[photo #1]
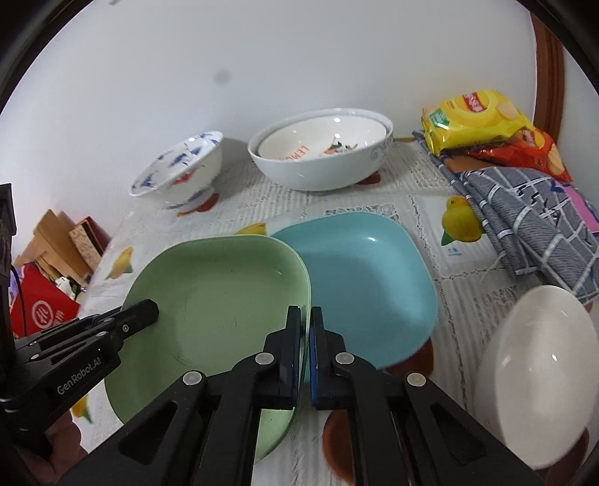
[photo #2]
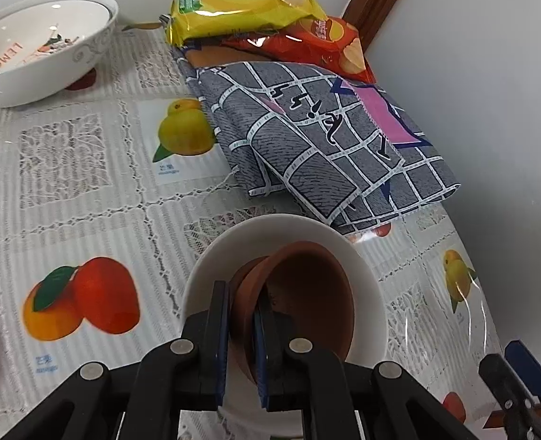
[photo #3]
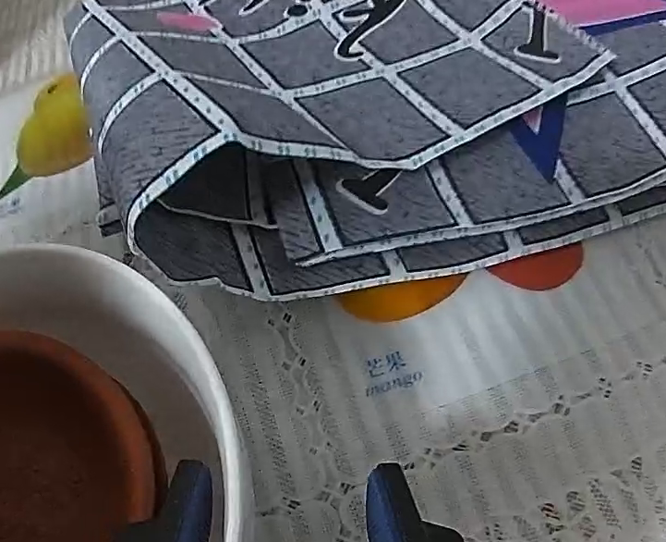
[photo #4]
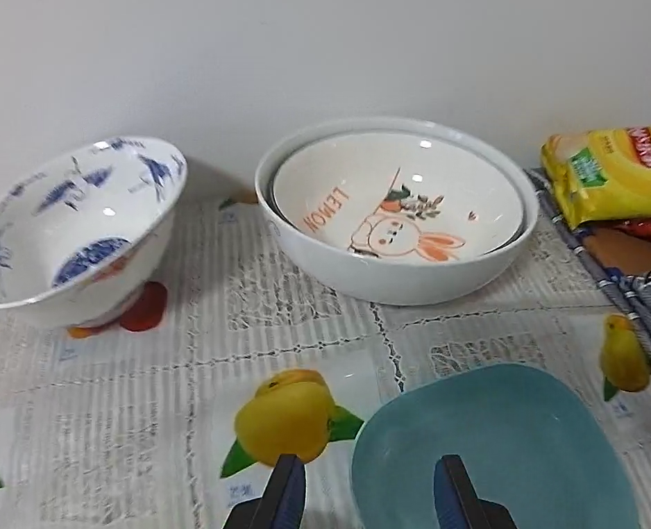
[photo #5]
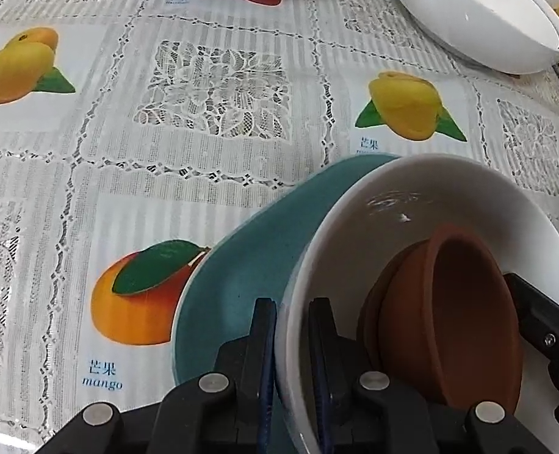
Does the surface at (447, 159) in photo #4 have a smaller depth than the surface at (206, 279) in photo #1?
No
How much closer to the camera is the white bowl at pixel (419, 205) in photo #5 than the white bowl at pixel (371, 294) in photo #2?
42 mm
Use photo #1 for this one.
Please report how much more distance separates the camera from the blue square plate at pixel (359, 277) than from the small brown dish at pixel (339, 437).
88 mm
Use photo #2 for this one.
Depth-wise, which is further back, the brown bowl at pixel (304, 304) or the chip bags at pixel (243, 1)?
The chip bags
